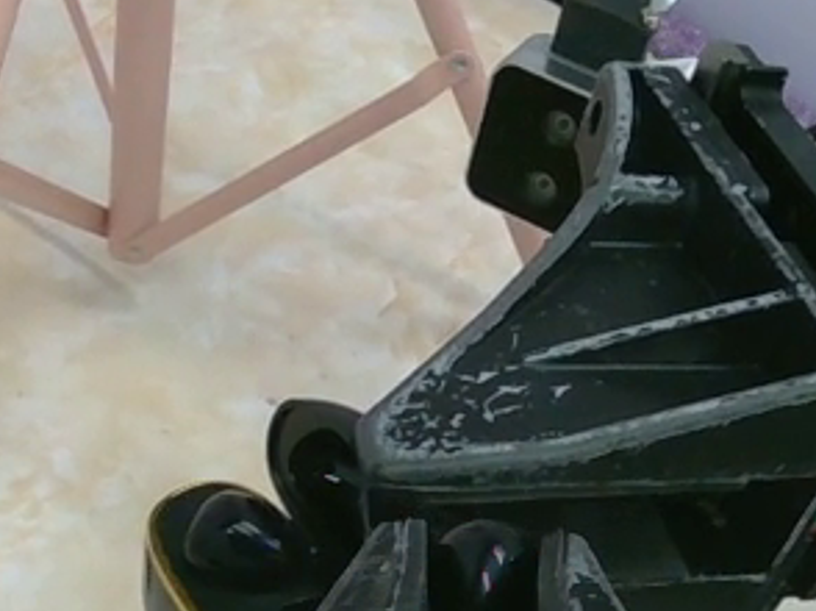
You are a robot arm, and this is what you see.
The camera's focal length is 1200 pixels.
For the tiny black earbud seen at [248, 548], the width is 0.02 m.
